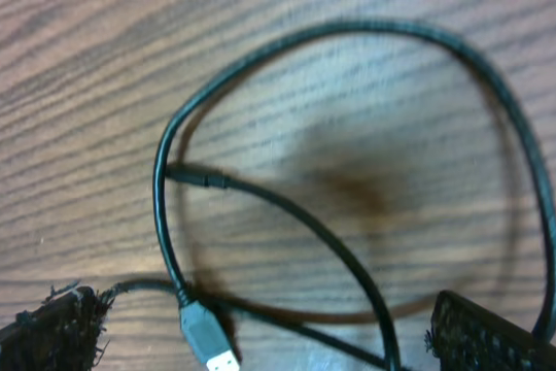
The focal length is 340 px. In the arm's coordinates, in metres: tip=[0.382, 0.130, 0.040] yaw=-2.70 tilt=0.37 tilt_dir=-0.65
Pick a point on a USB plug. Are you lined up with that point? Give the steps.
USB plug: at (203, 330)
Spot straight below the gripper: (292, 254)
Error right in the image ≈ -0.036 m
Error up in the image ≈ -0.033 m
Image right, in the arm's axes = (cos(yaw), sin(yaw)) = (cos(-2.70), sin(-2.70)) = (-0.904, -0.427)
Image up, in the arm's axes = (-sin(yaw), cos(yaw)) = (0.427, -0.904)
Move = error right × image right + error up × image up = -0.036 × (-0.904, -0.427) + (-0.033) × (0.427, -0.904) = (0.018, 0.045) m
New position = tip + move = (0.382, 0.130) + (0.018, 0.045) = (0.400, 0.175) m
Distance to move = √(0.018² + 0.045²) = 0.048 m
Lined up (within 0.02 m)? 0.048 ≥ 0.02, so no
